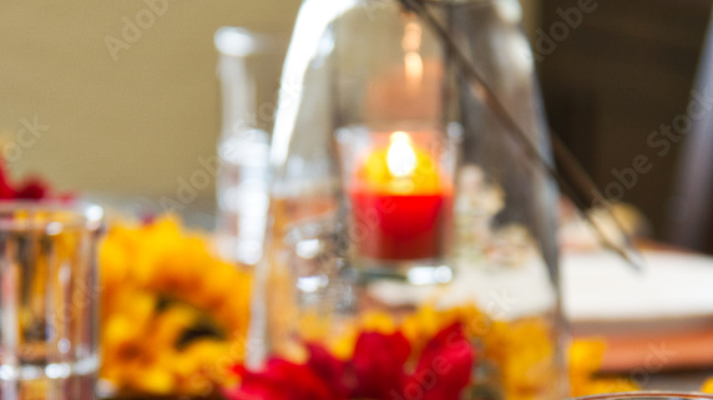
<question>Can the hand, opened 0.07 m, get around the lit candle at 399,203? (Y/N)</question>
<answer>Y.</answer>
